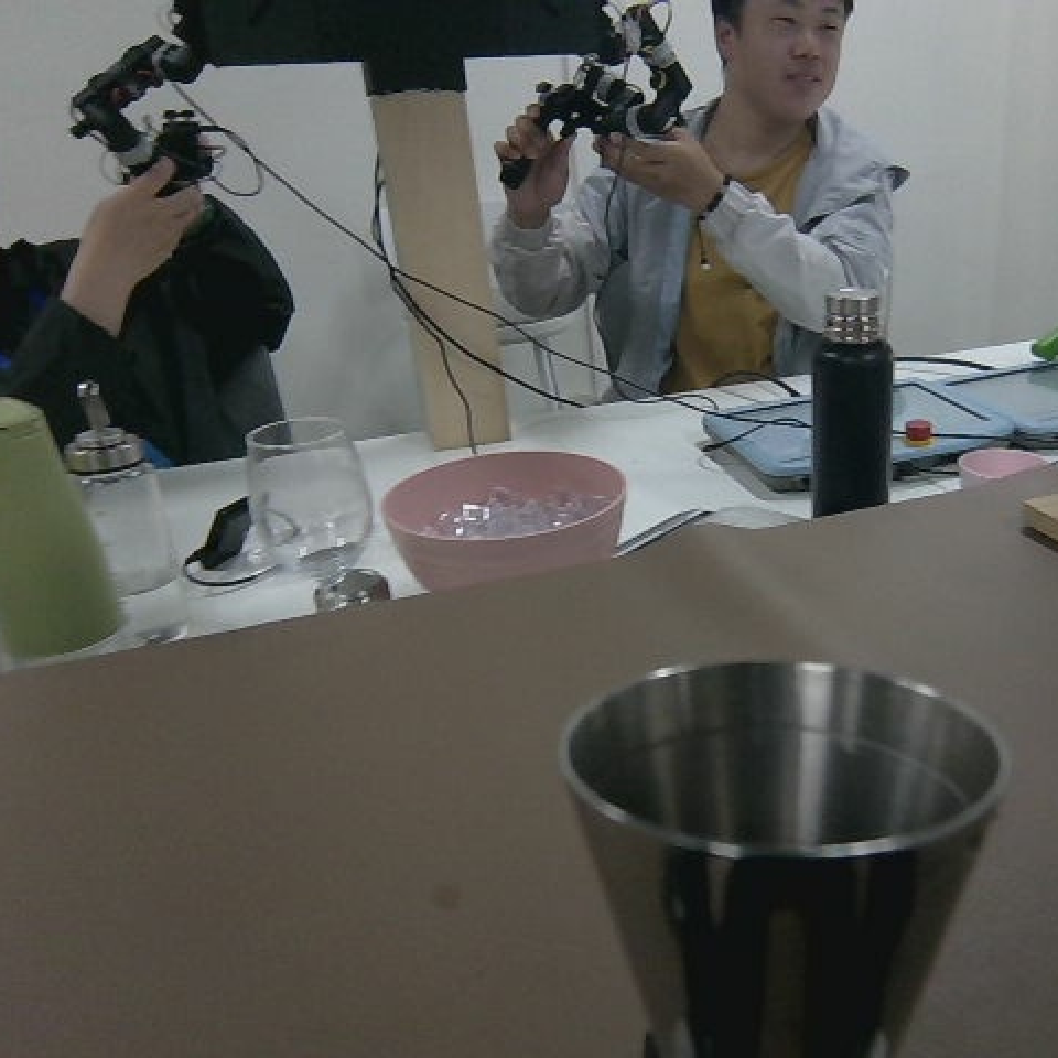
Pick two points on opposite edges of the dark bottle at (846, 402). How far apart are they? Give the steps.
True span ≈ 6.5 cm
Opposite edges: (814, 402), (891, 402)
Apparent span = 891 - 814 = 77 px
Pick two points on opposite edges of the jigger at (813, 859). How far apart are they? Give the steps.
True span ≈ 7.0 cm
Opposite edges: (594, 859), (973, 859)
Apparent span = 973 - 594 = 379 px
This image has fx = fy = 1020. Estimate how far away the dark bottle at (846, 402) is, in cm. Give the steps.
Depth = focal length × true span / apparent span = 1020 × 6.5 / 77 = 86.1 cm
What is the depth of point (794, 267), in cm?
134.5
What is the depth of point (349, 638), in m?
0.60
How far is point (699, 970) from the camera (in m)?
0.17
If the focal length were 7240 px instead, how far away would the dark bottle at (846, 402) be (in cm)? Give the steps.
Depth = focal length × true span / apparent span = 7240 × 6.5 / 77 = 611.2 cm
